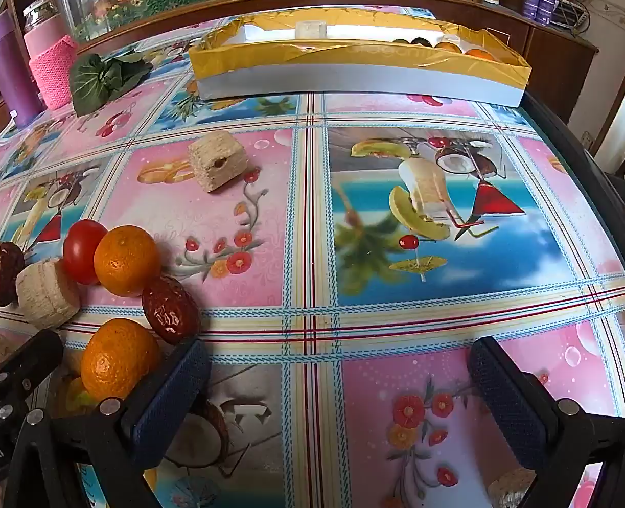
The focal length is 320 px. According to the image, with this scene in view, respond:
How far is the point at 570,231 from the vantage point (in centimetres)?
13.8

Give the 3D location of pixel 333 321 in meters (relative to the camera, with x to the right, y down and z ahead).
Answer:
(0.008, 0.027, 0.122)

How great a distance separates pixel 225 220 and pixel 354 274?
7.3cm

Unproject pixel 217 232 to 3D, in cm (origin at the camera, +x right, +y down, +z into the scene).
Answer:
(-4.8, -1.0, 15.3)

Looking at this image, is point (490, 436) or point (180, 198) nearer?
point (490, 436)

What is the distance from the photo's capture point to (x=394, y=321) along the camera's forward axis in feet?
0.394

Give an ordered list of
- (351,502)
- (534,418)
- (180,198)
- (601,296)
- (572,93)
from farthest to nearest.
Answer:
(572,93) > (180,198) > (601,296) > (351,502) > (534,418)

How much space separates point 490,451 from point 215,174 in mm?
177

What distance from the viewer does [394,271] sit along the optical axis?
0.134 m

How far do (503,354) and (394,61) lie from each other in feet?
0.703

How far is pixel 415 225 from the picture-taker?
147mm

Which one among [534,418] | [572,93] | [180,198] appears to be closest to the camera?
[534,418]

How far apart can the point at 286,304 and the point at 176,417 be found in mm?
65

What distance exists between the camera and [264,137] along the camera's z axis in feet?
0.648

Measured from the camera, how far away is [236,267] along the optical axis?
0.141 m

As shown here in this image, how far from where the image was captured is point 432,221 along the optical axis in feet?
0.487

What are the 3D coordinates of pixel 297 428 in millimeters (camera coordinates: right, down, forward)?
(-6, 62, 99)

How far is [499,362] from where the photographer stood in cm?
8.4

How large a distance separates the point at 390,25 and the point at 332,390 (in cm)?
40.6

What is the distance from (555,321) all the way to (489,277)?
40mm

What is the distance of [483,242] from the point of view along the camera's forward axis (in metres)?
0.139

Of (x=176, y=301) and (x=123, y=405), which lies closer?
(x=123, y=405)

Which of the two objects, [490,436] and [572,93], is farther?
[572,93]
